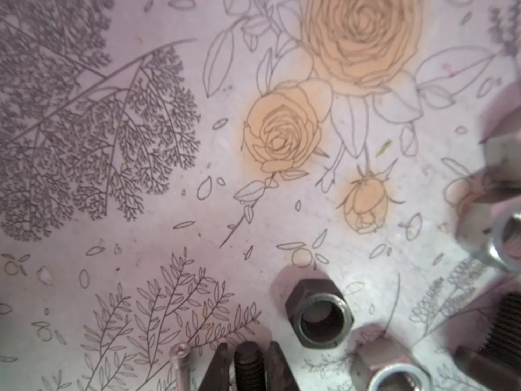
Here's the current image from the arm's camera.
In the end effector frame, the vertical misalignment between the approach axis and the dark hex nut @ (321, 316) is 17 millimetres up.
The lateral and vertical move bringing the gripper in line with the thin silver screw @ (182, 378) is 28 millimetres left and 10 millimetres down.
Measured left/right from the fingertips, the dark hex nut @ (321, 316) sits 26 millimetres right.
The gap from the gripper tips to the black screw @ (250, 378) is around 12 millimetres.
